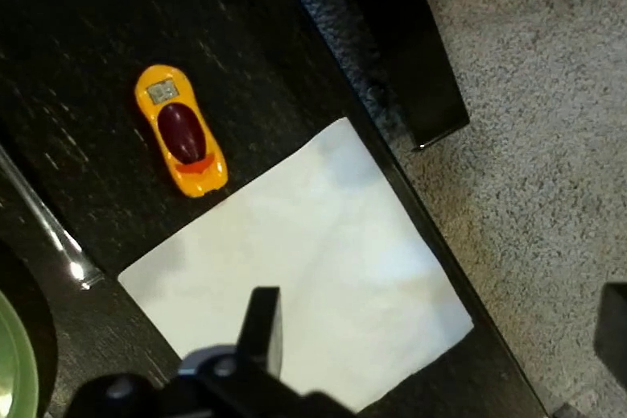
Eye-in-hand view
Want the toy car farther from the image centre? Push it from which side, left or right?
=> right
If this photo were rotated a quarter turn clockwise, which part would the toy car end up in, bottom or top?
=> top
